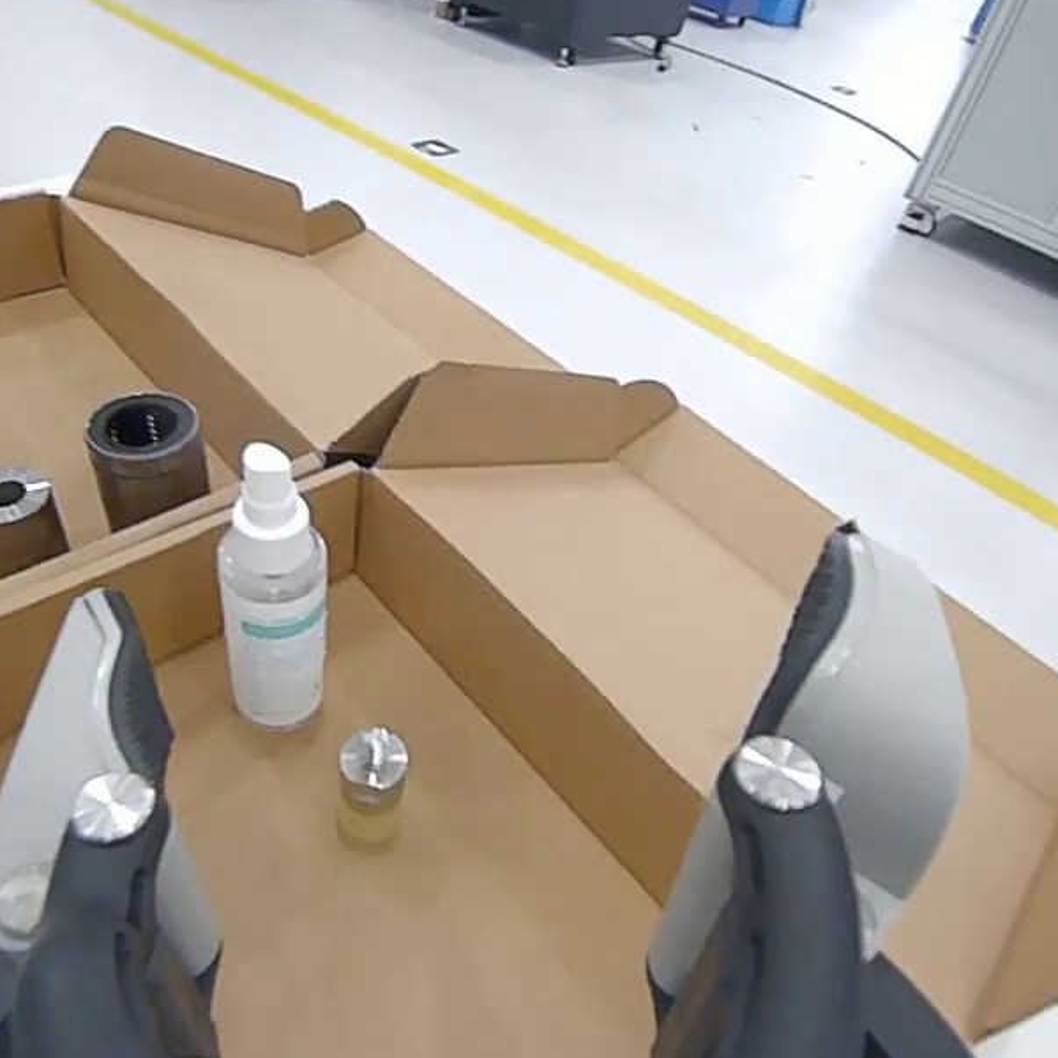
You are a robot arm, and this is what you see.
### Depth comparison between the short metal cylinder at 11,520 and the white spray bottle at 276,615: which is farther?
the short metal cylinder

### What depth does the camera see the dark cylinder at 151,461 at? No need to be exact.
38 centimetres

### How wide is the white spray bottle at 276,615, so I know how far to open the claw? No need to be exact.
4 centimetres

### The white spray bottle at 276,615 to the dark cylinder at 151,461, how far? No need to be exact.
11 centimetres

